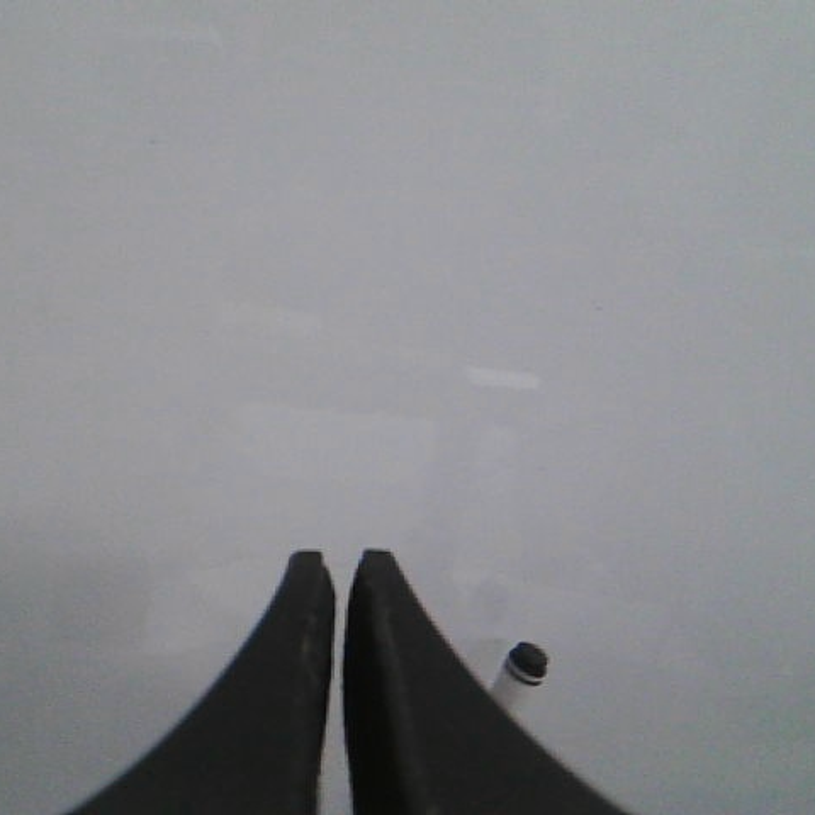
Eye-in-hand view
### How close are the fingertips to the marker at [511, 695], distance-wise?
22.3 cm

